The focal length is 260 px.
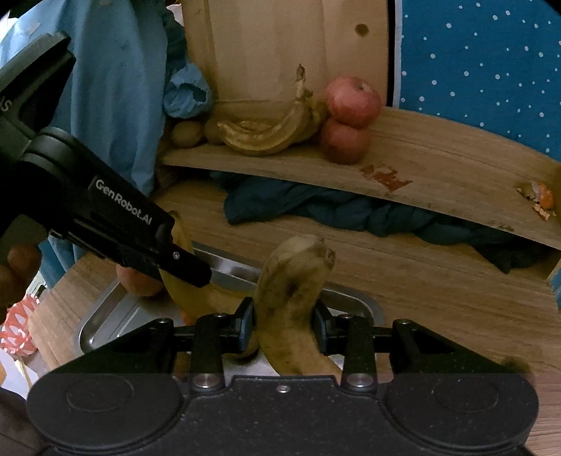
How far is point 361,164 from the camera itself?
12.70 inches

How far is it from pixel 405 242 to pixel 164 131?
425 mm

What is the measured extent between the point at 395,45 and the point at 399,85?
6.0 cm

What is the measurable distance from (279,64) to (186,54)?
0.640 ft

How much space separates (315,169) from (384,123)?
12.4 cm

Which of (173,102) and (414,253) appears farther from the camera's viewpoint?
(173,102)

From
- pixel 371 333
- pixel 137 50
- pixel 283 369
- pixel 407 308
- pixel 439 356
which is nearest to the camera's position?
pixel 439 356

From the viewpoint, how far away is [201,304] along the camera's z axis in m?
0.179

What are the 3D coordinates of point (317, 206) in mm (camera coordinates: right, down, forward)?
(43, -48, 338)

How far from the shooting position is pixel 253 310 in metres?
0.124

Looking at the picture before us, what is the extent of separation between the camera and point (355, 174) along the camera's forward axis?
307 millimetres

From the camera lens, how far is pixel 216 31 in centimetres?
32.6

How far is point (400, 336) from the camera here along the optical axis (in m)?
0.080

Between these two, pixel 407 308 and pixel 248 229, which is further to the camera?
pixel 248 229

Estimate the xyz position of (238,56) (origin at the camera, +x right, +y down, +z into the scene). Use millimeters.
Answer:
(-77, -311, 351)

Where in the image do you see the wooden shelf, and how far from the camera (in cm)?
[438,165], 30.6 cm

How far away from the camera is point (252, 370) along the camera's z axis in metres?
0.211

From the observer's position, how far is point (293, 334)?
0.120 meters

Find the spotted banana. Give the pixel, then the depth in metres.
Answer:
[294,302], 0.118 metres
